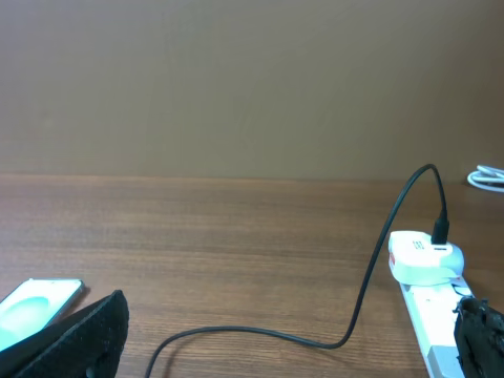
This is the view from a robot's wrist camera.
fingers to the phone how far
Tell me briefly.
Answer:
My estimate: 36.5 cm.
